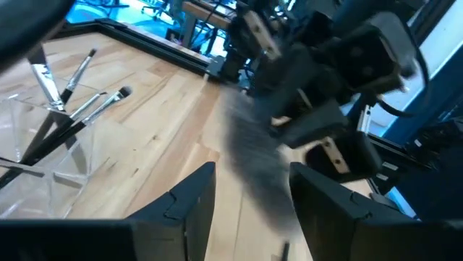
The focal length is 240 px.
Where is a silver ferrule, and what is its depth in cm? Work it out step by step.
Position in the image: (40, 69)
Opposite edges: (38, 64), (61, 110)
Size in pixels = sqrt((61 - 38)**2 + (110 - 64)**2) = 51 px
Actual size ~ 4.7 cm
Depth = focal length * actual size / size in pixels = 240 * 4.7 / 51 = 22.1 cm
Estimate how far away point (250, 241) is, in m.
0.273
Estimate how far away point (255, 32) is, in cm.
19.4
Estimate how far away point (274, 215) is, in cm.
32.1
